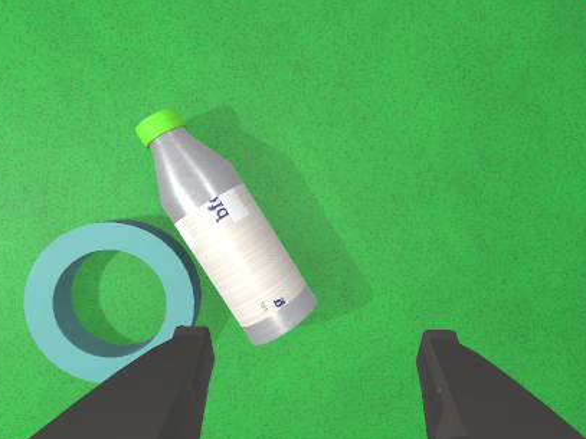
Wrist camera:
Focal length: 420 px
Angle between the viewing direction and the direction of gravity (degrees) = 5
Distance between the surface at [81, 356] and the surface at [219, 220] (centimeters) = 14.2
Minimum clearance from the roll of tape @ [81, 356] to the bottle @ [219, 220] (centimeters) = 1.2
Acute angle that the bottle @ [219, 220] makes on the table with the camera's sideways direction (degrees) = 58
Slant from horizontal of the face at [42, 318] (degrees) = 0
